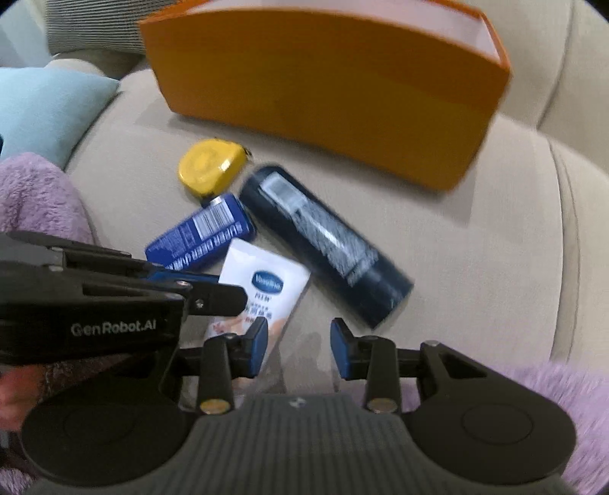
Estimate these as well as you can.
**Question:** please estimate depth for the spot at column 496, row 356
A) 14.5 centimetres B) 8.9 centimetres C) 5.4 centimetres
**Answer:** A) 14.5 centimetres

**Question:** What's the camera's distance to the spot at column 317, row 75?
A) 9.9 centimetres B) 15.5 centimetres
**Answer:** B) 15.5 centimetres

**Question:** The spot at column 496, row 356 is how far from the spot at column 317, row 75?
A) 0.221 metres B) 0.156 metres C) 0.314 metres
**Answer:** A) 0.221 metres

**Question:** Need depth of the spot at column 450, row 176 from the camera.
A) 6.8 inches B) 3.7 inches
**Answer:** A) 6.8 inches

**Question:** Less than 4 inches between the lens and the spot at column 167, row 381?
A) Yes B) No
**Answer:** A) Yes

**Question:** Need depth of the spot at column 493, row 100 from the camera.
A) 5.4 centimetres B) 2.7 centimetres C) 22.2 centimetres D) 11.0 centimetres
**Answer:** D) 11.0 centimetres

